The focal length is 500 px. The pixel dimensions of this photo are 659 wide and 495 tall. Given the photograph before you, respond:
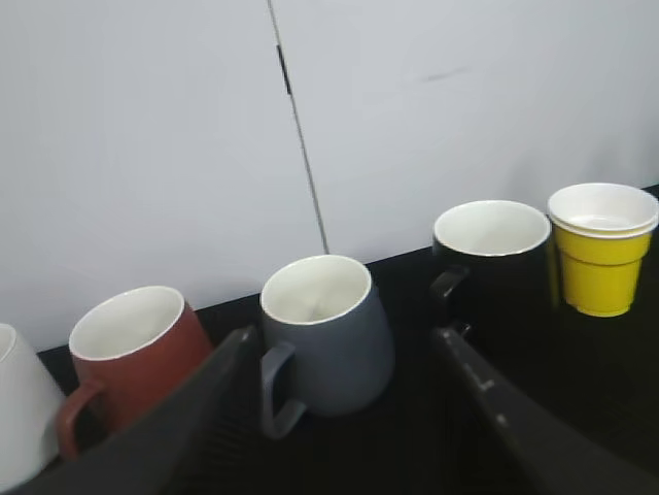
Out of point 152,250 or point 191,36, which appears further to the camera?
point 152,250

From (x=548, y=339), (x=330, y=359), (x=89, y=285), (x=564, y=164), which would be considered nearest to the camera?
(x=330, y=359)

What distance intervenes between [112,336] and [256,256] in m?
0.16

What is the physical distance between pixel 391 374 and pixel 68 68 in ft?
1.12

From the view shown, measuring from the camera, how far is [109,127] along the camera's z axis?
1.389ft

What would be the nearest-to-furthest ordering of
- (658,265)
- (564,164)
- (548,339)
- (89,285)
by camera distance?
1. (548,339)
2. (658,265)
3. (89,285)
4. (564,164)

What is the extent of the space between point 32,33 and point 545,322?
43.6 cm

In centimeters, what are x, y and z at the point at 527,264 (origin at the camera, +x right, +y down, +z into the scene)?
(13.4, 2.4, 34.5)

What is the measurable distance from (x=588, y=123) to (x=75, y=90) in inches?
18.82

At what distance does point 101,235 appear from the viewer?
0.46m

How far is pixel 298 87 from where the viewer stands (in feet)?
1.45

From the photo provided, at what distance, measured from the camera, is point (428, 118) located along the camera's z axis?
0.48m

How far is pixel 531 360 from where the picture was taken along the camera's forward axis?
35.8cm

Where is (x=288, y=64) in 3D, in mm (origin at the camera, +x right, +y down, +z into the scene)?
(-35, -140, 432)

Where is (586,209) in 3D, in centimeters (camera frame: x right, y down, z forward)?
(19.7, -1.5, 39.2)

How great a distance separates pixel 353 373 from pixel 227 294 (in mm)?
220

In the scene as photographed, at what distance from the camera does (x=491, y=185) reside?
52.3cm

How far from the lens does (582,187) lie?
0.40 m

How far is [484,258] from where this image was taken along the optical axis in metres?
0.35

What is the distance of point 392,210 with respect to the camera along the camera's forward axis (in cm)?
51.0

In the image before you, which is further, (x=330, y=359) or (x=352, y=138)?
(x=352, y=138)

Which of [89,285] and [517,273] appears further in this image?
[89,285]

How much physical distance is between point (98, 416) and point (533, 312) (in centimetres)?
30.5
